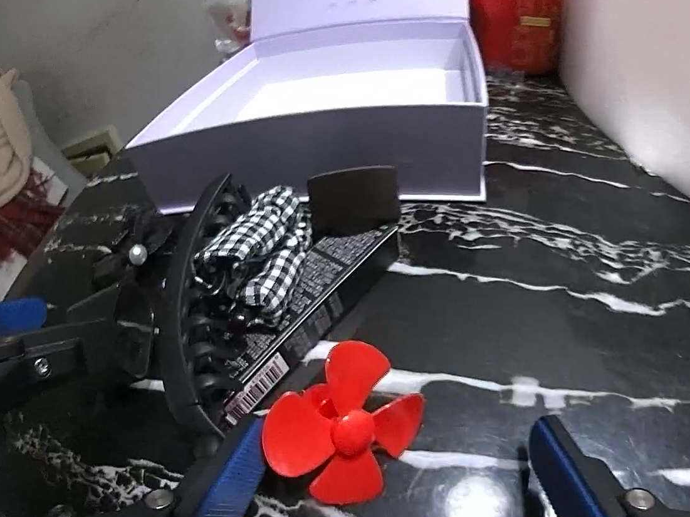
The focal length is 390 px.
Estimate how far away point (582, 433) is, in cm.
12.6
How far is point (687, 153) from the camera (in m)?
0.186
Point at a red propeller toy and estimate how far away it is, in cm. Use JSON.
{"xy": [322, 425], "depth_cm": 10.8}
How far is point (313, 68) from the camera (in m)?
0.337
